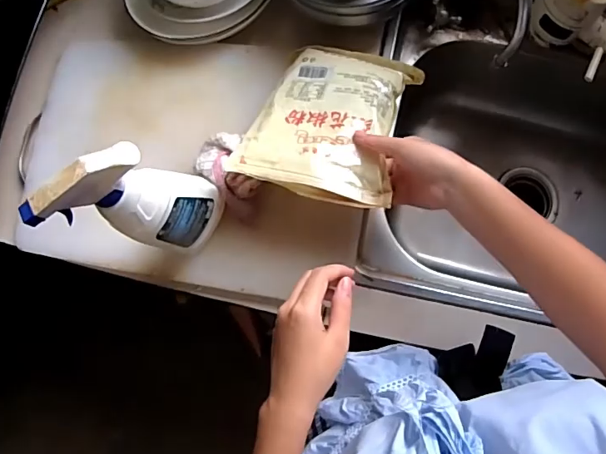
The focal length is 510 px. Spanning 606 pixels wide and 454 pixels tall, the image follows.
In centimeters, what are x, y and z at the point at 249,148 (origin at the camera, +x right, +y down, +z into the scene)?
(-5.4, -7.8, 50.5)

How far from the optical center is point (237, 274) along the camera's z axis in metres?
0.569

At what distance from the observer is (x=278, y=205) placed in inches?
22.82

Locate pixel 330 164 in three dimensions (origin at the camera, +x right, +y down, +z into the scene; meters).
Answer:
(0.026, -0.059, 0.482)

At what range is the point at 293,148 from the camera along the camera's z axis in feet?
1.614

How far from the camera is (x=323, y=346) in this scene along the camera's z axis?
0.381 metres

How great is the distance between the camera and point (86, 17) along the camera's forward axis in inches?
25.72

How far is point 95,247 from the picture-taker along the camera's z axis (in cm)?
59.1

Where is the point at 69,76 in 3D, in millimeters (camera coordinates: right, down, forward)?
(-321, -209, 632)

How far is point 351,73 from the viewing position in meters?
0.531

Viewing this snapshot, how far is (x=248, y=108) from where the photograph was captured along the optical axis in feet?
1.931

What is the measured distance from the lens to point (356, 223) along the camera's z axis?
22.29 inches
